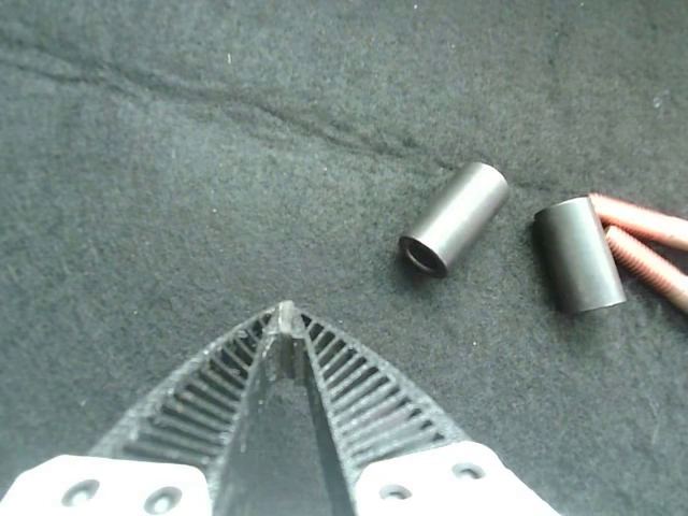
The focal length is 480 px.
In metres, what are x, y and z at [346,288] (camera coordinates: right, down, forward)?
(0.001, 0.008, 0.140)

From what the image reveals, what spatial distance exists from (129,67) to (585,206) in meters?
0.146

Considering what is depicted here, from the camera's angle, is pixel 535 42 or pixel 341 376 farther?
pixel 535 42

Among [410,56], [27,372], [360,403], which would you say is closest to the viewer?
[360,403]

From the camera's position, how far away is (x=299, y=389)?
0.132 m

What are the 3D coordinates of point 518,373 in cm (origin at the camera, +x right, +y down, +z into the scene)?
(5.0, 3.2, 14.0)

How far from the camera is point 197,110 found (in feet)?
0.499

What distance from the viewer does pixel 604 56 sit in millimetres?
179

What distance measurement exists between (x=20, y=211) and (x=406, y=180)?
0.371ft

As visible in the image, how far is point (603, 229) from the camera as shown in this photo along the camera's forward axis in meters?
0.155

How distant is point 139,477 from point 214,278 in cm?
7.4

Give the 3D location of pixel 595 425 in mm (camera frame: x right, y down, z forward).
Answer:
(71, 46, 138)

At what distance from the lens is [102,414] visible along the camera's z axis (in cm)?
12.5

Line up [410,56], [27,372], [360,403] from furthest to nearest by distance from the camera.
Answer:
[410,56]
[27,372]
[360,403]

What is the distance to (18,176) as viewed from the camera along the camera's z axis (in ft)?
0.459

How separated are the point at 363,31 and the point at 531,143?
69 millimetres

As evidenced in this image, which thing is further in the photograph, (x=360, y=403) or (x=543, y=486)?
(x=543, y=486)

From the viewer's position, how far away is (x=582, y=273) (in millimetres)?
136

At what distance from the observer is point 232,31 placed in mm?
163

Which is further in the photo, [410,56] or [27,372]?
[410,56]

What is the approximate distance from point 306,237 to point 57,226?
7.0 cm

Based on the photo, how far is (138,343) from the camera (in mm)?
131

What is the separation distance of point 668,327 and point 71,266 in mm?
177
